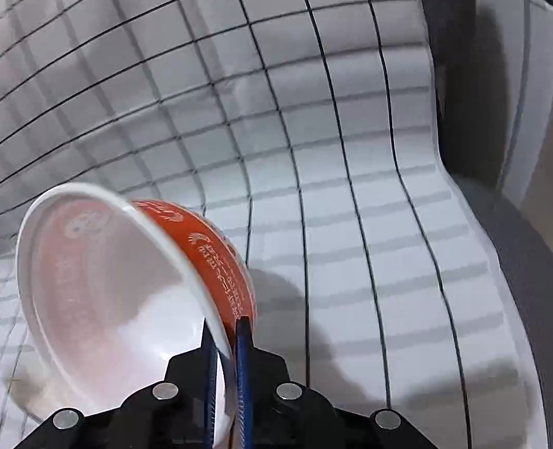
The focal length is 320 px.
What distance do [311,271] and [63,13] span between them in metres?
0.298

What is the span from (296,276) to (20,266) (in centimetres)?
18.5

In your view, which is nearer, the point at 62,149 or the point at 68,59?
the point at 68,59

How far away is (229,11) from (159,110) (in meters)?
0.106

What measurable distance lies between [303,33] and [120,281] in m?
0.218

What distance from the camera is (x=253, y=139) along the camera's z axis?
0.913 feet

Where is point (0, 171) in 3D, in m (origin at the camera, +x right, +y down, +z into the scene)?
(-0.298, -0.067, 0.253)

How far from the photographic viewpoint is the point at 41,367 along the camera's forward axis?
0.207 metres

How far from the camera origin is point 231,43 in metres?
0.222

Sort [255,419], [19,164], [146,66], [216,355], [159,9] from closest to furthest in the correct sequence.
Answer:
[255,419], [216,355], [159,9], [146,66], [19,164]

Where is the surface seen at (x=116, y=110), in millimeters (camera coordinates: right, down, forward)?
(-138, -105, 248)

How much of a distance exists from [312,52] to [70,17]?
204 mm

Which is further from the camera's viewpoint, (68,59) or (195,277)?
(68,59)

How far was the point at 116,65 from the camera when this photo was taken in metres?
0.222

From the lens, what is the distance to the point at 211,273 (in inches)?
4.44

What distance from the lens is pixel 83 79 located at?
222mm

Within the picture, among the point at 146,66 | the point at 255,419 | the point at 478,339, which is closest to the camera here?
the point at 255,419

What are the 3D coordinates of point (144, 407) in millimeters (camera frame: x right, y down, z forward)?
(-30, 43, 62)

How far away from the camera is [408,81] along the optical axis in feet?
0.767

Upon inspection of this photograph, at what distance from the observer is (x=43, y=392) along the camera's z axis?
0.188 meters

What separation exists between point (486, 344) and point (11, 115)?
0.432 meters

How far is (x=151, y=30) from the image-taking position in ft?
0.686
